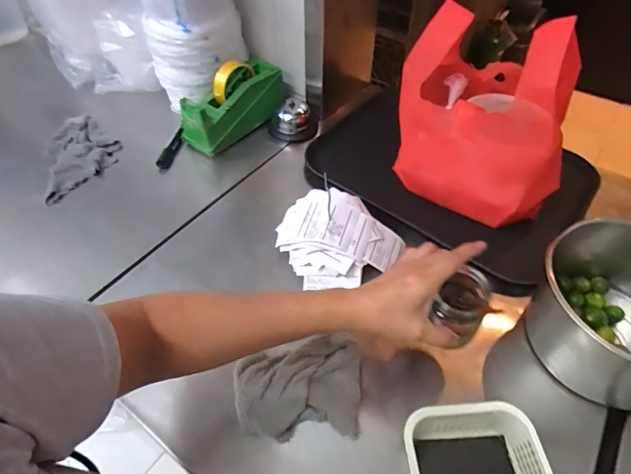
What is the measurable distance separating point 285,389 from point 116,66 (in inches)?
29.68

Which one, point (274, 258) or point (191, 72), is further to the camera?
point (191, 72)

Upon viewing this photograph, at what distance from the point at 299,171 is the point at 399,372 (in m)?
0.373

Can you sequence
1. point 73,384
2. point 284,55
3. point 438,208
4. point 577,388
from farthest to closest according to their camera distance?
point 284,55 > point 438,208 > point 577,388 > point 73,384

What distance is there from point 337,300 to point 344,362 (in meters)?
0.117

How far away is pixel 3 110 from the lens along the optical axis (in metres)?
1.148

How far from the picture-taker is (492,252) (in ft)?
2.032

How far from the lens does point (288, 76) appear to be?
0.824m

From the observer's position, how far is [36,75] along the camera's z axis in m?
1.074

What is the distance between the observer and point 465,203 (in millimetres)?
602

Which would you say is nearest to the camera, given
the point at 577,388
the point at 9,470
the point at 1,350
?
the point at 9,470

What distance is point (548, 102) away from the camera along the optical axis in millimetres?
491

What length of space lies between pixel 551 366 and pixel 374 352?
22.0 centimetres

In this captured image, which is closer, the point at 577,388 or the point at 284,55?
the point at 577,388

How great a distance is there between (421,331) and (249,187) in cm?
39.9

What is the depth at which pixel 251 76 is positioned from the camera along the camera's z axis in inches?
29.44

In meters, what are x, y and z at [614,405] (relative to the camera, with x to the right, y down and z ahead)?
(0.334, 0.187, 0.457)

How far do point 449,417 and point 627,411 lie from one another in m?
0.223

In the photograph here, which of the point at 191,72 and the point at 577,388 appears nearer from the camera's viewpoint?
the point at 577,388

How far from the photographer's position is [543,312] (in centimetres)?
51.8

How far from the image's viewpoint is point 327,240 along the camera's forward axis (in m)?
0.563

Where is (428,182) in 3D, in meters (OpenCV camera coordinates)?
(0.172, -0.084, 0.615)

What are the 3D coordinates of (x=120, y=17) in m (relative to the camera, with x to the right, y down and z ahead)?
(-0.359, -0.406, 0.747)
